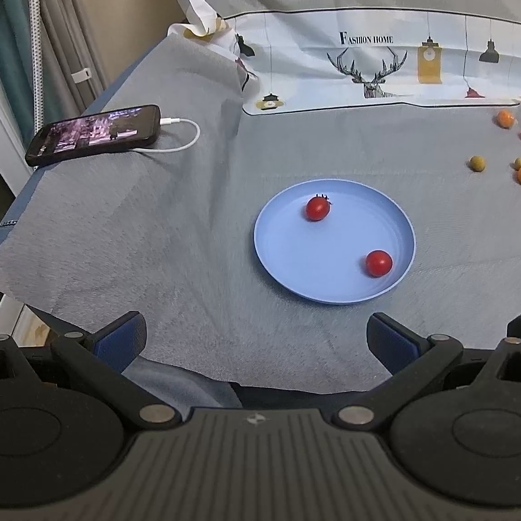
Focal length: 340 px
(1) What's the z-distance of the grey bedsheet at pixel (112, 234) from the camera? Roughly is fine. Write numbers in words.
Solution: twenty-eight centimetres
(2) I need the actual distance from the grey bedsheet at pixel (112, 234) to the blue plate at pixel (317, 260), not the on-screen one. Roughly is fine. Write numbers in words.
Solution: twenty-four centimetres
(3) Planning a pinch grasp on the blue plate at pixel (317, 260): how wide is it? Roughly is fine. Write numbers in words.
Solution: twenty centimetres
